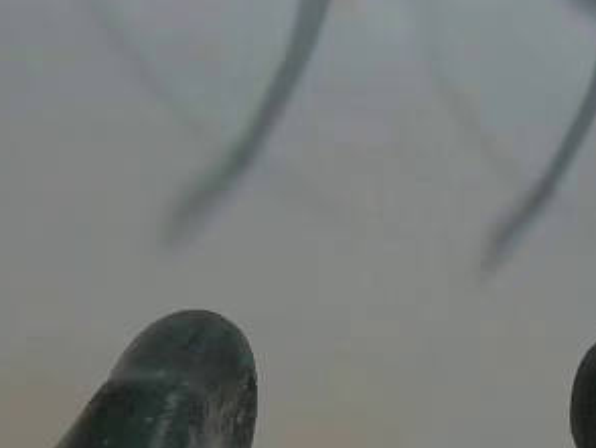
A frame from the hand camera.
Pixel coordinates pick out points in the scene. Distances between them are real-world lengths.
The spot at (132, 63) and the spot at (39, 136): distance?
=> 0.018 metres
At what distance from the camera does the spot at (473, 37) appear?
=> 0.147 metres
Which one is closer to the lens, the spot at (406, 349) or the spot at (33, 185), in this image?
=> the spot at (33, 185)
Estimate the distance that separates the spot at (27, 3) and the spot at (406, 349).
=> 0.088 metres
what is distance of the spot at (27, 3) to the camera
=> 0.128 metres
